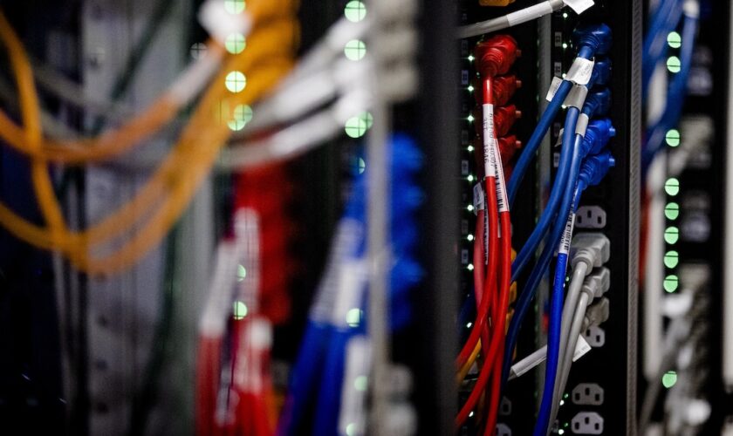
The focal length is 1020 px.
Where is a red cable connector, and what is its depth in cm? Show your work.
Pixel: (496, 55)
Edge pixels: (478, 70), (514, 40)
Apparent span = √((514 − 478)² + (70 − 40)²) = 47 px
True span ≈ 3.9 cm
Distance from the camera = focal length × true span / apparent span = 1020 × 3.9 / 47 = 84.6 cm
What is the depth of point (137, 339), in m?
0.622
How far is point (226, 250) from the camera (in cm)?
61.5
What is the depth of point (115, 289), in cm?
62.1
